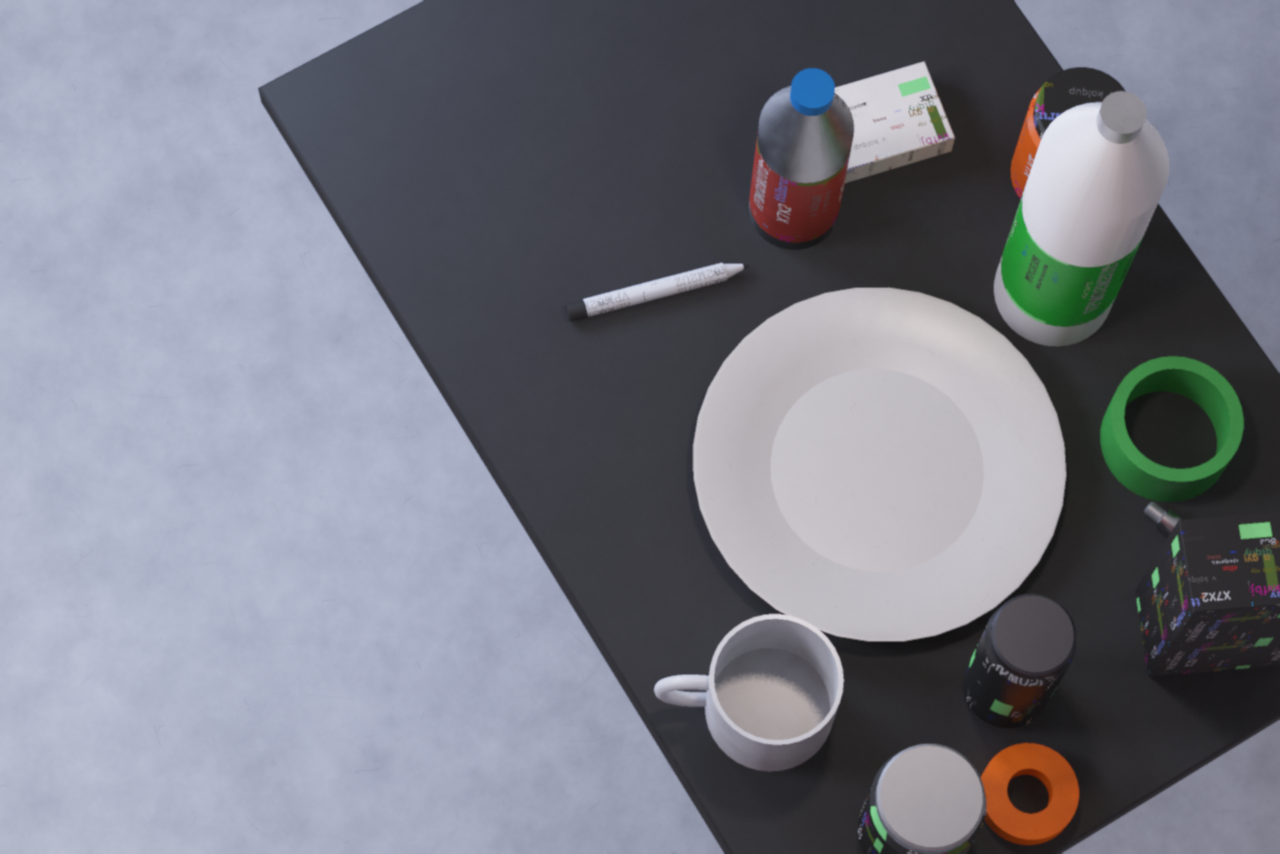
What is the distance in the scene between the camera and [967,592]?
7.001 feet

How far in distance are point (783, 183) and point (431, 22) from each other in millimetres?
337

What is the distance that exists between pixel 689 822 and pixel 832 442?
874 mm

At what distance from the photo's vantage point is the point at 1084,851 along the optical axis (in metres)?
2.960

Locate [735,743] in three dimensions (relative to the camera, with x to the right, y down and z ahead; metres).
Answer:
(0.066, 0.217, 2.063)

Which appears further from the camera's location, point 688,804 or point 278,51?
point 278,51

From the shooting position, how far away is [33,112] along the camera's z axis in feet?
10.509

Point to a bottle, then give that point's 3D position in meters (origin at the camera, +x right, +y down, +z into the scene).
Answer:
[1081, 220], at (0.293, -0.137, 1.998)

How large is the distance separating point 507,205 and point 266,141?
100.8cm

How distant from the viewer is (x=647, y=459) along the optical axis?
7.152ft

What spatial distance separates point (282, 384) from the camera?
10.194ft

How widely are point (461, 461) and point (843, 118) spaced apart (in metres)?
1.072

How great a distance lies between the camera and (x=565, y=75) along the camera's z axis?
2279mm

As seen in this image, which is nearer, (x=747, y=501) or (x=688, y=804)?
(x=747, y=501)

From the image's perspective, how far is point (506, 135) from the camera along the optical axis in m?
2.262

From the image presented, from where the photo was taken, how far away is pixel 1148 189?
1.987m

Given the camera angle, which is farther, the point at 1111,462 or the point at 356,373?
the point at 356,373

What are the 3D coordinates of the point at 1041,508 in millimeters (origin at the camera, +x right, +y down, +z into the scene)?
(288, 58, 2152)
